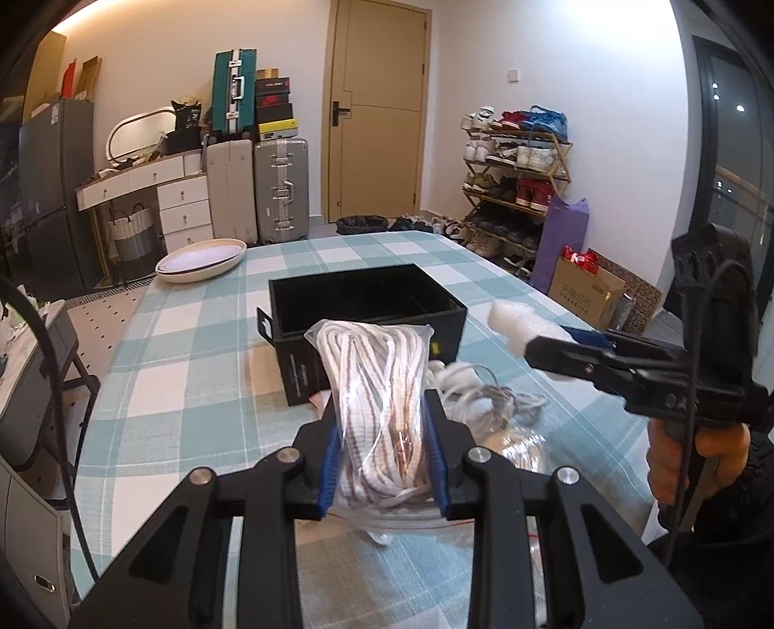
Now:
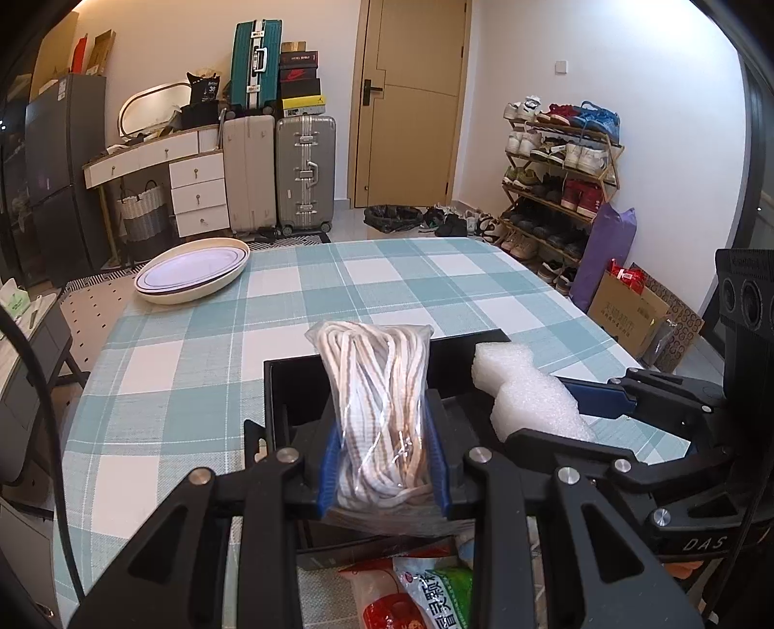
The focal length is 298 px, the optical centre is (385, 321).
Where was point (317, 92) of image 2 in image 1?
[290, 116]
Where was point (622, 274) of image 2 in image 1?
[575, 257]
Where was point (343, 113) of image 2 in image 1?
[314, 135]
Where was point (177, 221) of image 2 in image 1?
[166, 240]
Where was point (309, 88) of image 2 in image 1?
[282, 113]
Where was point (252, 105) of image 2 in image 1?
[232, 131]
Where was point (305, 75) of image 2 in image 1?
[279, 100]
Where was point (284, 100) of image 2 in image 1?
[261, 125]
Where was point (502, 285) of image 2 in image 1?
[440, 259]
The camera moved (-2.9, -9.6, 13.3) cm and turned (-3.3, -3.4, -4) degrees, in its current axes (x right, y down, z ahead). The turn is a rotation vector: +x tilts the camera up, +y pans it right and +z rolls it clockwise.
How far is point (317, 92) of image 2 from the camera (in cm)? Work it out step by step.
Same point in image 1: (290, 116)
Lens distortion: too large to triangulate
Depth by eye ≈ 134.7 cm
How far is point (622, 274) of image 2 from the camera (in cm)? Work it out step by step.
Same point in image 1: (575, 257)
Lens distortion: too large to triangulate
Depth by eye ≈ 92.9 cm
